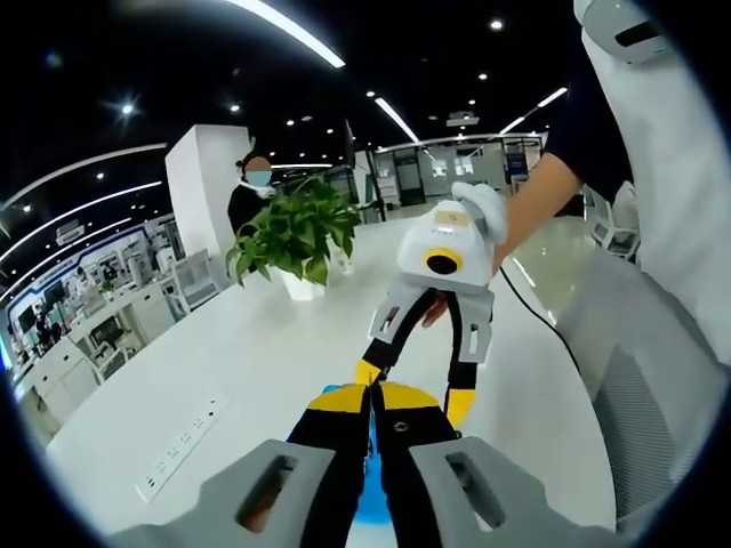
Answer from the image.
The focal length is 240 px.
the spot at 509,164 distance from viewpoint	16.2 ft
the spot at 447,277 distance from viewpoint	0.6 ft
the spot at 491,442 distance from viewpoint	0.7 ft
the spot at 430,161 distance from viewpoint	17.5 ft
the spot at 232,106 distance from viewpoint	7.7 ft
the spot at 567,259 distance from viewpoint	7.6 ft
